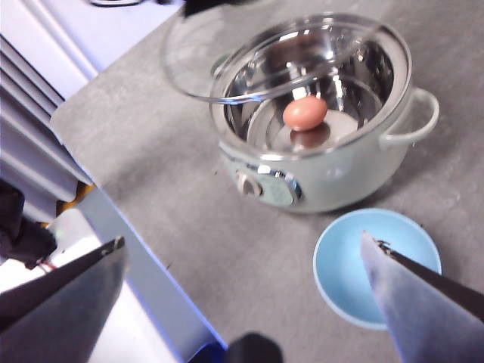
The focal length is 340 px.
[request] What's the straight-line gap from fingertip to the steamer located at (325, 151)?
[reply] roughly 22.4 centimetres
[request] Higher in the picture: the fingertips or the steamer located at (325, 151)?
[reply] the steamer located at (325, 151)
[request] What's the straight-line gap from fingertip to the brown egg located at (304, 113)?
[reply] roughly 32.7 centimetres
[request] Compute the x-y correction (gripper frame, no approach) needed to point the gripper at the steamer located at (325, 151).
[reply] right 7.7 centimetres; down 2.3 centimetres
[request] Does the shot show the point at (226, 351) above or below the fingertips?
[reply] below
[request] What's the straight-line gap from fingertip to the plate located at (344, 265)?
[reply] roughly 28.7 centimetres
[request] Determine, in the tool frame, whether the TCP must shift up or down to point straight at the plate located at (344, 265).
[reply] down
